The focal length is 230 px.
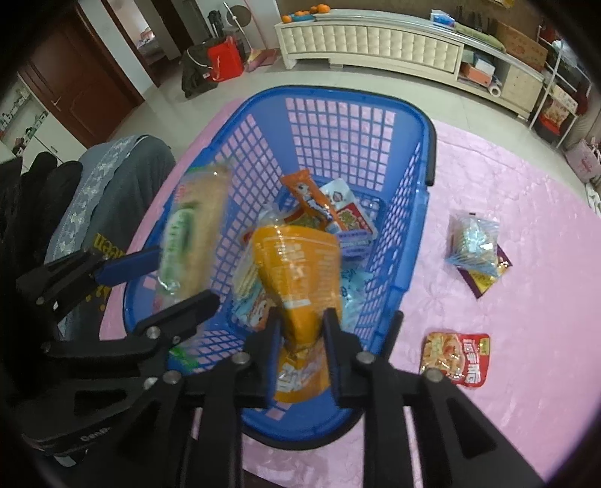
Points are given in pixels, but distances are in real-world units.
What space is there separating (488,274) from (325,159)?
233mm

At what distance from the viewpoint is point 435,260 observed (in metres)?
0.225

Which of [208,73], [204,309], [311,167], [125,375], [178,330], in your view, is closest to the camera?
[125,375]

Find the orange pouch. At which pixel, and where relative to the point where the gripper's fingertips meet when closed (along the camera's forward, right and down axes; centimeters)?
(297, 270), offset (-1.9, -0.4, -2.9)

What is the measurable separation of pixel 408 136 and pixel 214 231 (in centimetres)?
17.2

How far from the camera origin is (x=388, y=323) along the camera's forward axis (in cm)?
10.3

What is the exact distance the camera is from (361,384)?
70 mm

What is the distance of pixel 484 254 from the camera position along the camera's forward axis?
19.1 cm

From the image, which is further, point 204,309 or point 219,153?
point 219,153

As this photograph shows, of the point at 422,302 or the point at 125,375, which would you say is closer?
the point at 125,375

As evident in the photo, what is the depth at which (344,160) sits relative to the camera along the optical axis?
242mm

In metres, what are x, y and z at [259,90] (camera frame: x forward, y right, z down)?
(1.141, -0.266, -1.013)

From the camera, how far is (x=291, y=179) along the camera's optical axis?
244 millimetres

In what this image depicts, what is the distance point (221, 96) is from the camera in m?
1.212

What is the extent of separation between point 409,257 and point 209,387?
110mm

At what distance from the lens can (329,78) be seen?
106.5 centimetres

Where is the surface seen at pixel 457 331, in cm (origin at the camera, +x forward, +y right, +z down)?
(19.3, 16.5, 8.2)

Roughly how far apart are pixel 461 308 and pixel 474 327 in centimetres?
2.8
